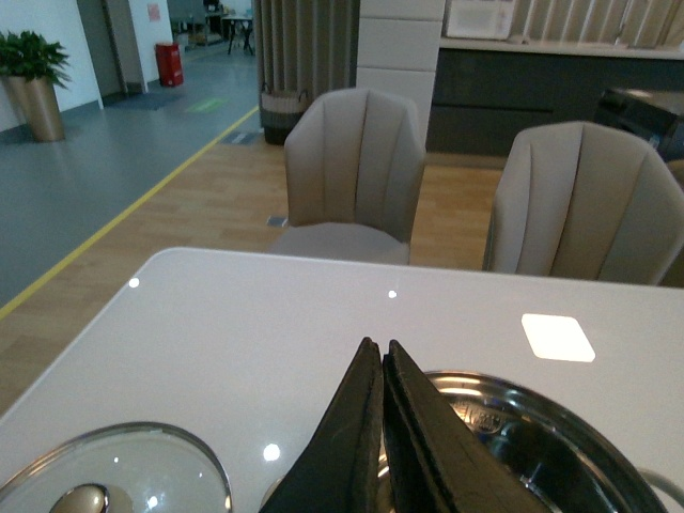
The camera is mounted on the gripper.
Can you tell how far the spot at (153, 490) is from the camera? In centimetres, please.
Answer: 41.8
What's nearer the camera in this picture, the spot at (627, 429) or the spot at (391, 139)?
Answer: spot at (627, 429)
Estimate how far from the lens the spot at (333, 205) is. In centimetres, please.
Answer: 156.2
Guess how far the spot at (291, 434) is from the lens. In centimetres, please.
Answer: 48.0
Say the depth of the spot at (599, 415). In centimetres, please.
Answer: 51.4
